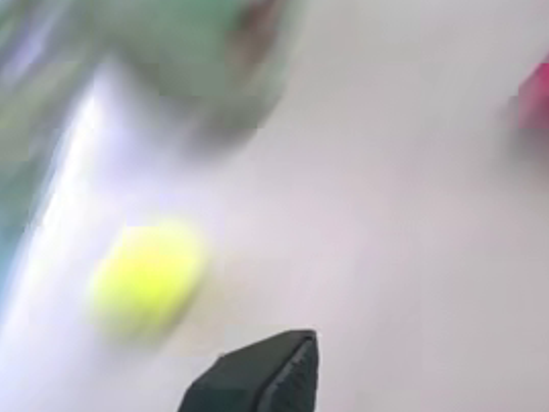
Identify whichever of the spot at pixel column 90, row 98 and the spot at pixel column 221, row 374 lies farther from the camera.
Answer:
the spot at pixel column 90, row 98
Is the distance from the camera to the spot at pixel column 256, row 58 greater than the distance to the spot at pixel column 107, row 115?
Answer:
no
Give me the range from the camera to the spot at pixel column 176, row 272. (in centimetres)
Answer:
56.7cm
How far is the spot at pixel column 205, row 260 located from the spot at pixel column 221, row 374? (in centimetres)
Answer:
50.6cm
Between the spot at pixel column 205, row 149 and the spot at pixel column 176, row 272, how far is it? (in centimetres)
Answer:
13.0cm
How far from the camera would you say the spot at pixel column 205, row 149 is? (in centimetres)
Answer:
66.0cm
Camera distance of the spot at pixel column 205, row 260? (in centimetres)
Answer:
59.0cm
